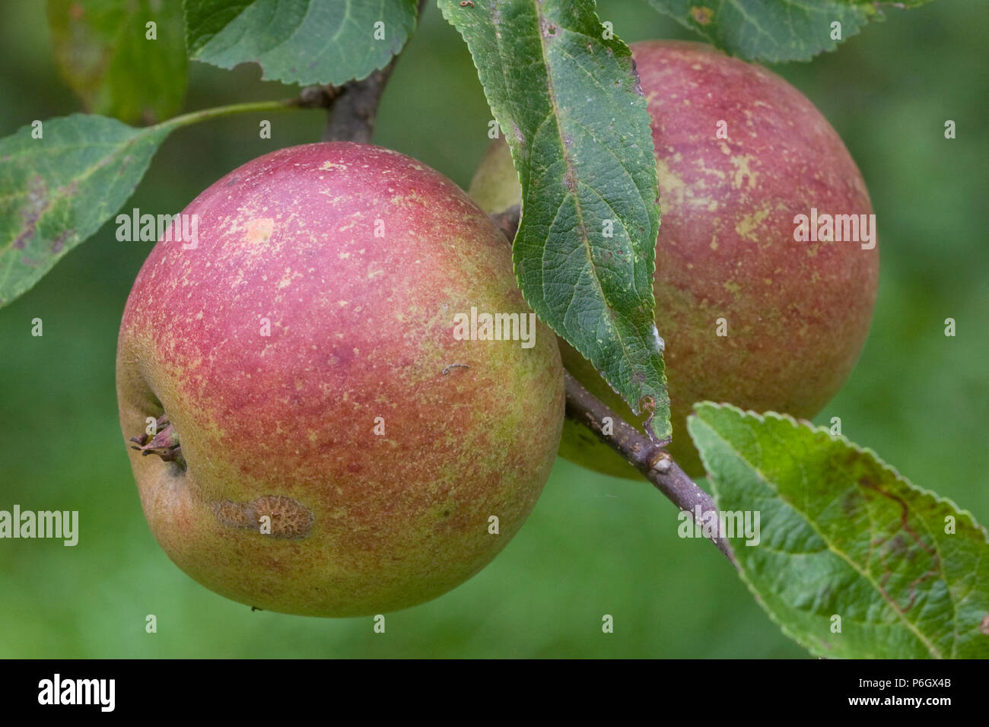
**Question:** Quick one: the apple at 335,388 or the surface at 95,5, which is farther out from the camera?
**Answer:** The surface at 95,5.

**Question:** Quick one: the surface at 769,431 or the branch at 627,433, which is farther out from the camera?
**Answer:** The branch at 627,433.

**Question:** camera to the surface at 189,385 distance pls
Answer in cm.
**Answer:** ~22.8 cm.

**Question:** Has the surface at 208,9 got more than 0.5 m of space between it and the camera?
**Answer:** No.

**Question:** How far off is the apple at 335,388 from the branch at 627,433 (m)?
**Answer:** ~0.047 m.

